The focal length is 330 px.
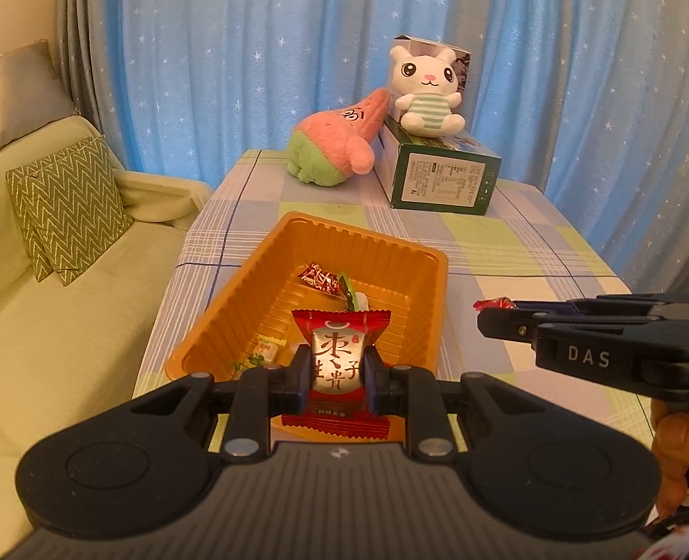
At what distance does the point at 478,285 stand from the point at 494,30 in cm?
66.8

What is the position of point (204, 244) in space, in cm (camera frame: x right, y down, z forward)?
(-20.6, -5.2, 45.6)

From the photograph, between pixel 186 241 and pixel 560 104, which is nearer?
pixel 186 241

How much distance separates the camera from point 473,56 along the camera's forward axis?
0.62 m

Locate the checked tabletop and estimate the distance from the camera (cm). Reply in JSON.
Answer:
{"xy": [517, 239], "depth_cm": 57.2}

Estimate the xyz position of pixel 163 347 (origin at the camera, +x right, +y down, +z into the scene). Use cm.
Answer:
(-20.2, 7.7, 32.6)

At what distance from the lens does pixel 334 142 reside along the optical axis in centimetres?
56.8

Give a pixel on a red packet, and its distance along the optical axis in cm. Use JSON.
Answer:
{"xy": [338, 346], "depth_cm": 14.8}

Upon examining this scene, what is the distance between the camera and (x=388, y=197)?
604 mm

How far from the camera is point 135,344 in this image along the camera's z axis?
0.71 metres

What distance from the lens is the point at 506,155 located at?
2.800ft

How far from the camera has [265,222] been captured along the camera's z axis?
515 mm

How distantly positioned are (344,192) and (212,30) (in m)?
0.72

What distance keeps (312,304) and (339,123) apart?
37.6cm

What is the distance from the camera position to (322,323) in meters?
0.16

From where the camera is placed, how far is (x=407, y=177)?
55.7 centimetres

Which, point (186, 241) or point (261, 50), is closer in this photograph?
point (186, 241)

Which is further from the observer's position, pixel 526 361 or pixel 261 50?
pixel 261 50

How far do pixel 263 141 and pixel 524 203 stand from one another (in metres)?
0.77
